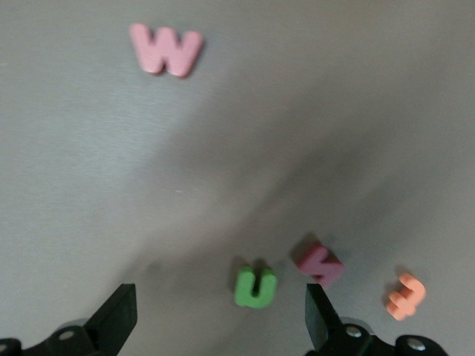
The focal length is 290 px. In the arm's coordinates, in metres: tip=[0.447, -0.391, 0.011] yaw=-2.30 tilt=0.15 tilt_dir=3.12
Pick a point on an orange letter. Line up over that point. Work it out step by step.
Orange letter: pixel (405, 295)
Going straight down, the gripper lands at: (220, 272)
Gap right in the image: about 0.125 m
Gap up in the image: about -0.025 m
Image right, in the arm's axes = (cos(yaw), sin(yaw)) = (cos(-2.30), sin(-2.30)) = (-0.666, -0.746)
Image up, in the arm's axes = (-sin(yaw), cos(yaw)) = (0.746, -0.666)
Move = gap right * image right + gap up * image up = 0.125 * (-0.666, -0.746) + (-0.025) * (0.746, -0.666) = (-0.102, -0.077) m
New position = tip + move = (0.447, -0.391) + (-0.102, -0.077) = (0.345, -0.468) m
Distance to move = sqrt((-0.102)^2 + (-0.077)^2) = 0.128 m
Lined up before moving (within 0.02 m)? 0.128 >= 0.02, so no
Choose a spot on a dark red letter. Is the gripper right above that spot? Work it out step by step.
Dark red letter: pixel (320, 265)
Going straight down, the gripper lands at: (220, 272)
Gap right in the image: about 0.063 m
Gap up in the image: about 0.003 m
Image right, in the arm's axes = (cos(yaw), sin(yaw)) = (cos(-2.30), sin(-2.30)) = (-0.666, -0.746)
Image up, in the arm's axes = (-sin(yaw), cos(yaw)) = (0.746, -0.666)
Move = gap right * image right + gap up * image up = 0.063 * (-0.666, -0.746) + 0.003 * (0.746, -0.666) = (-0.040, -0.049) m
New position = tip + move = (0.447, -0.391) + (-0.040, -0.049) = (0.407, -0.440) m
Distance to move = sqrt((-0.040)^2 + (-0.049)^2) = 0.063 m
Lined up (within 0.02 m)? 0.063 >= 0.02, so no
